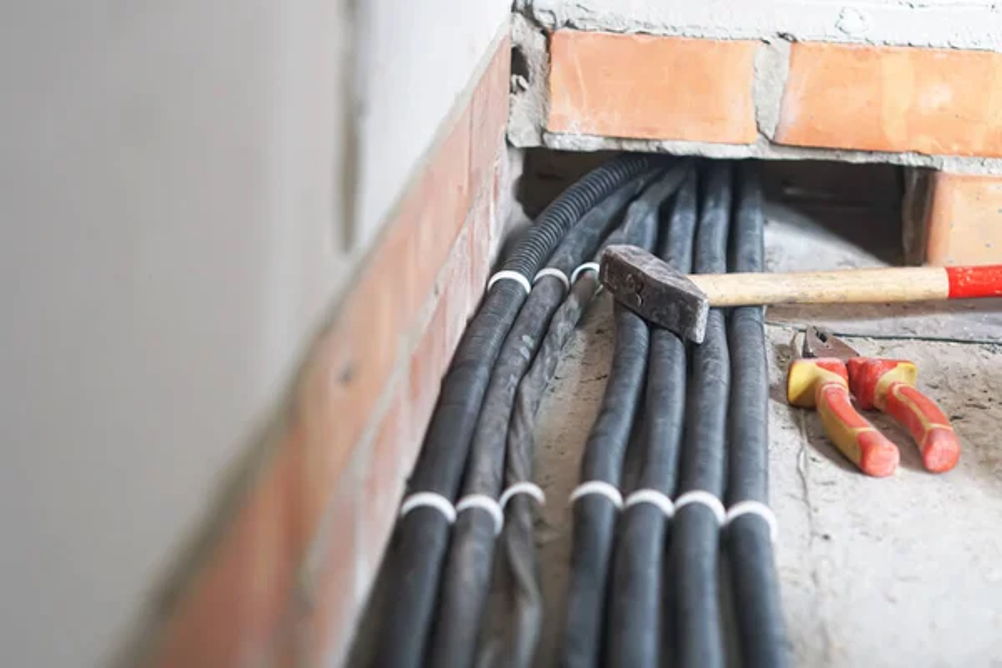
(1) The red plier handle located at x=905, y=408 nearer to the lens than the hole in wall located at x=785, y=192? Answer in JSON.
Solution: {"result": true}
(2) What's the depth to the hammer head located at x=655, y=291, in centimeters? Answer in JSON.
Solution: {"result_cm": 129.6}
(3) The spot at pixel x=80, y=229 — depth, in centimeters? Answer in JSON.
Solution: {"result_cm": 71.5}
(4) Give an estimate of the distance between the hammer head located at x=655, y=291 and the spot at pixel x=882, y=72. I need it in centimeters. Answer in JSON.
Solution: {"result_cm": 31.1}
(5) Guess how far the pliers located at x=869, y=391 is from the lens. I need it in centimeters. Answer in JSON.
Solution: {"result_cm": 125.2}
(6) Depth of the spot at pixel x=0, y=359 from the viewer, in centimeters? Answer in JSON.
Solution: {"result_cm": 68.4}
